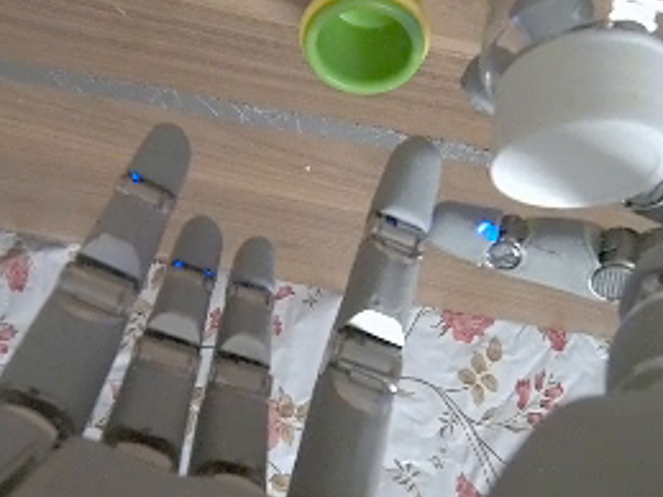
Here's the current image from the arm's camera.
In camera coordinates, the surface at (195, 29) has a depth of 307 mm.
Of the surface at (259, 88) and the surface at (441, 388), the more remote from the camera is the surface at (441, 388).
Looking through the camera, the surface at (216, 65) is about 329 mm away.
